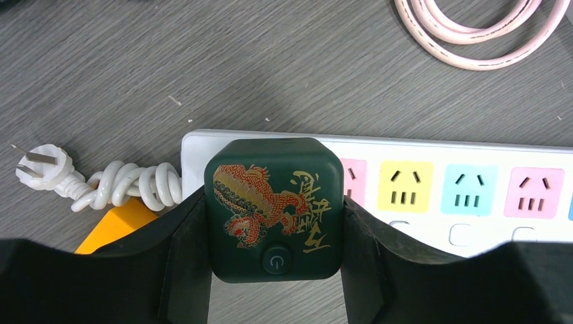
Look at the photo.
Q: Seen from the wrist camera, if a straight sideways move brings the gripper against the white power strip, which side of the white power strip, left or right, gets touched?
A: left
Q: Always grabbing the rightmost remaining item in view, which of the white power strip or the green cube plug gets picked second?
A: the green cube plug
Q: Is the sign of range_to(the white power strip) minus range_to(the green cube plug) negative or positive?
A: positive
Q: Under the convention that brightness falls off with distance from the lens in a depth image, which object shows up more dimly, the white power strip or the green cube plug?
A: the white power strip
